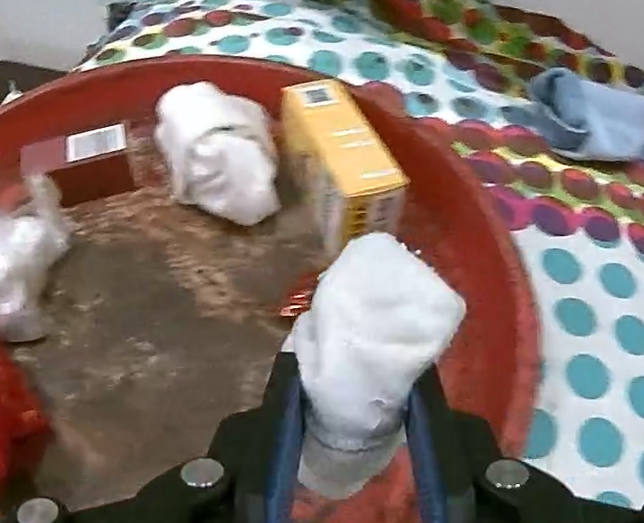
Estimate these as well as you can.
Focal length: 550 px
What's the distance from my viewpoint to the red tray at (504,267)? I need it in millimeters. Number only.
228
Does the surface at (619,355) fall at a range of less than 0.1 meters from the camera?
No.
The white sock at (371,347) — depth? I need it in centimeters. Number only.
10.9
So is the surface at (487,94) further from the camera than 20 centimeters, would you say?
Yes.
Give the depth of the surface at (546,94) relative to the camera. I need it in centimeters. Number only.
33.7
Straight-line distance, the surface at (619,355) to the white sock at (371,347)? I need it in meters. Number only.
0.193
